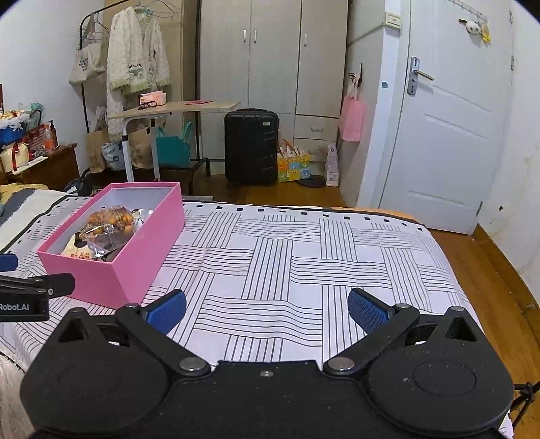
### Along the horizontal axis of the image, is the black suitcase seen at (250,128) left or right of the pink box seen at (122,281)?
Right

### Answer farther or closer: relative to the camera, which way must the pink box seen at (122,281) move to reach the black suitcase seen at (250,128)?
Farther

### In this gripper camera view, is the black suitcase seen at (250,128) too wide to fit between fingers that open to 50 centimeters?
Nope

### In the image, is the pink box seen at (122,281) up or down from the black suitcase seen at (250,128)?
Down

